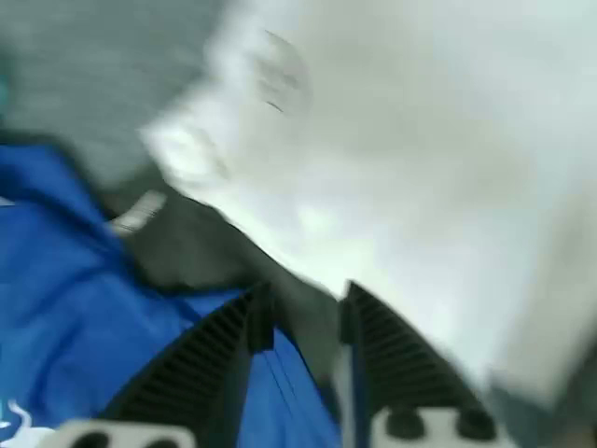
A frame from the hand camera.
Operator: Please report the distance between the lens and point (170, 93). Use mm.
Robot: 234 millimeters
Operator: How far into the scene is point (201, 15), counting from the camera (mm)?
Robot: 222 millimeters
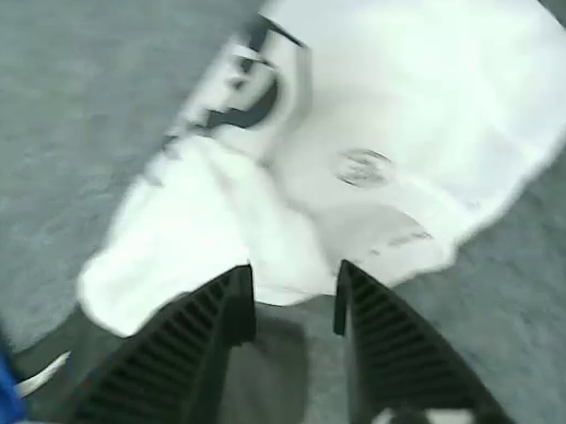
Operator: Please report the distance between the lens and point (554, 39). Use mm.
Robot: 278 millimeters
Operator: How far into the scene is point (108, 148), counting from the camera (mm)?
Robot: 339 millimeters
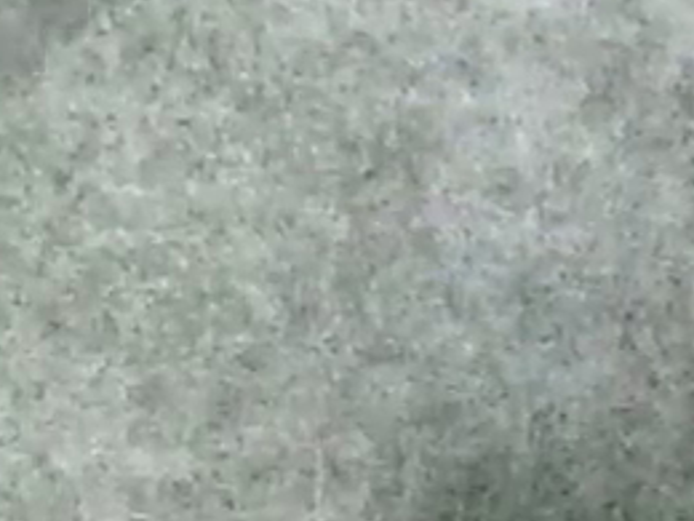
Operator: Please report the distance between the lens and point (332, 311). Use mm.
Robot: 140 millimeters
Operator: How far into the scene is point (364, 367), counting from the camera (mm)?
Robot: 138 millimeters
